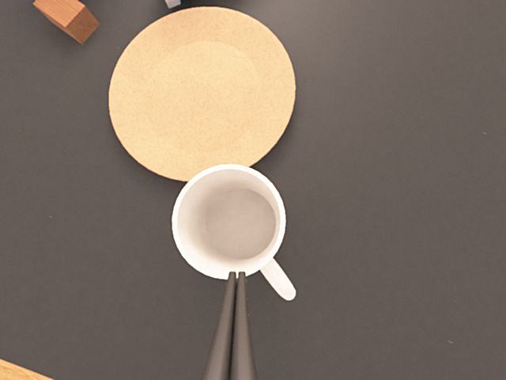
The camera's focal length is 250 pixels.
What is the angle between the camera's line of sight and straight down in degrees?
~10 degrees
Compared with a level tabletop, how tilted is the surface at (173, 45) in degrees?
~17 degrees
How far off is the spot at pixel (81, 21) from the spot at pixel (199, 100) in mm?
~167 mm
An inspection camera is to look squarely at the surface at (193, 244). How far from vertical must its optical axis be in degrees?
~90 degrees
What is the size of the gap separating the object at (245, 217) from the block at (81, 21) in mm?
~253 mm
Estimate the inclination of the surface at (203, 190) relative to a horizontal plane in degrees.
~90 degrees
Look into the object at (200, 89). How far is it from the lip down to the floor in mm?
~11 mm
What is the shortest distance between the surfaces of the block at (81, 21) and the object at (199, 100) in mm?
~63 mm
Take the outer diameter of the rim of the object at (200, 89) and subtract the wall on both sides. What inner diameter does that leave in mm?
~202 mm
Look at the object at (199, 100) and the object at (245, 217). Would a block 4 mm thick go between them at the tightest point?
yes
